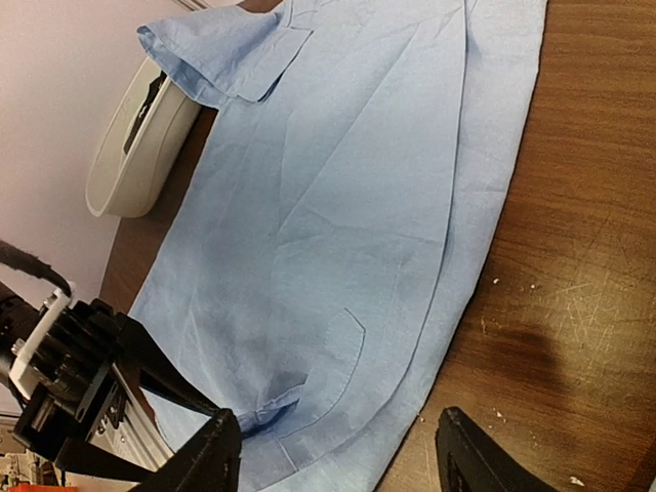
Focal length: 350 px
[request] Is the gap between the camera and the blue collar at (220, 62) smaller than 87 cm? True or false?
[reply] True.
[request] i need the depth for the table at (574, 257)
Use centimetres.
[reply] Maybe 15.6 cm.
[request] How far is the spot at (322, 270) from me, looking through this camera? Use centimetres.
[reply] Maybe 25.0 cm.
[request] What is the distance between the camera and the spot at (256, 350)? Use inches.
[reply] Approximately 10.5 in.
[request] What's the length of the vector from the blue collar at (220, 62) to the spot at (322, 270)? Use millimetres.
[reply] About 324 mm.
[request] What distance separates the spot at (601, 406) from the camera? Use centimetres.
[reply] The camera is 12.6 cm from the spot at (601, 406).
